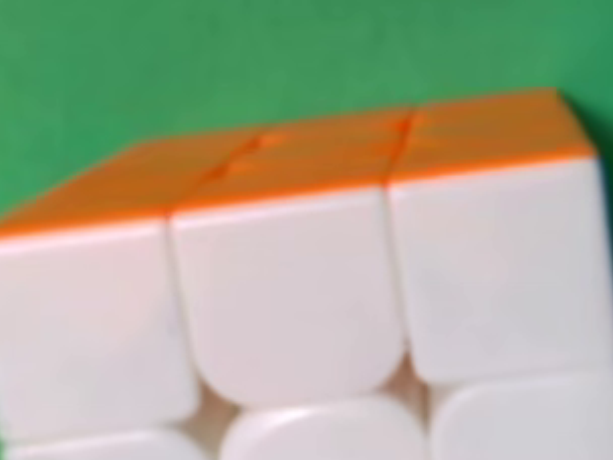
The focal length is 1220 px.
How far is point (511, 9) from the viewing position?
160mm

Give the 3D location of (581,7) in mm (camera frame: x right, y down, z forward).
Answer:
(36, -29, 159)

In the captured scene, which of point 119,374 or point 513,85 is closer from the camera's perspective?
point 119,374

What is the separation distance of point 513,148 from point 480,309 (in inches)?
0.62

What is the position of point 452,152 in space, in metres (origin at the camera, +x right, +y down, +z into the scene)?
(0.014, -0.007, 0.118)

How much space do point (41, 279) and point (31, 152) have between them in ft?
0.201

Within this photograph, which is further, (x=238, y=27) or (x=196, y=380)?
(x=238, y=27)

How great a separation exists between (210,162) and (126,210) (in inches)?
1.01

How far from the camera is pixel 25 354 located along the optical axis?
11.5 centimetres

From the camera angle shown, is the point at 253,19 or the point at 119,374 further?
the point at 253,19

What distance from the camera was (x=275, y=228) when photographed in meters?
0.110

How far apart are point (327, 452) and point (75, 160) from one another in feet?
0.232

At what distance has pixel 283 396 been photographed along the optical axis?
0.114 meters

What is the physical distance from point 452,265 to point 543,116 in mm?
32

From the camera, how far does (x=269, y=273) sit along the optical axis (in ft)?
0.364

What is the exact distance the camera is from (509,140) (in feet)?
0.397

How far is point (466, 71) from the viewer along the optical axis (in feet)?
0.532

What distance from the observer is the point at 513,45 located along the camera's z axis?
16.1cm

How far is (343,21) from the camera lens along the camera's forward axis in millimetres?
163

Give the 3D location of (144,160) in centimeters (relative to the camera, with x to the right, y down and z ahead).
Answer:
(-1.9, -0.8, 14.8)
